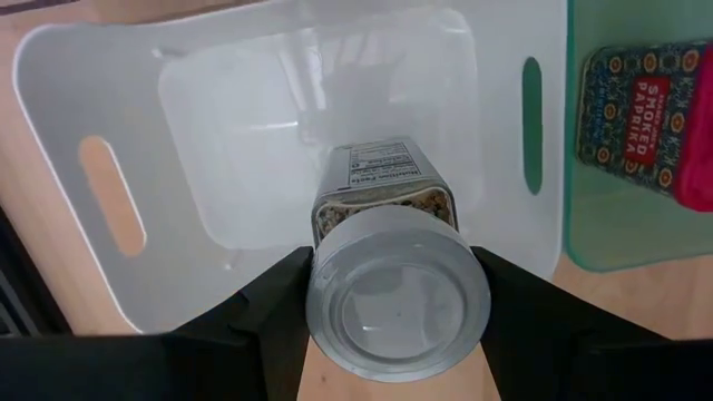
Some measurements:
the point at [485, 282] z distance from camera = 0.085 m
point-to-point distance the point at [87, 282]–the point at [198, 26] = 0.196 m
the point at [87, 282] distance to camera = 0.254 m
